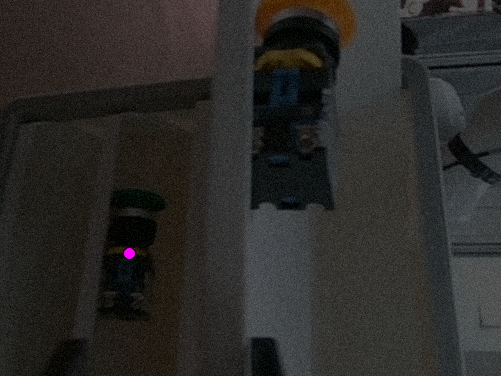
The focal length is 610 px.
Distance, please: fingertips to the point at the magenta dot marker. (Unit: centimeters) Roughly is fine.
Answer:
20 cm
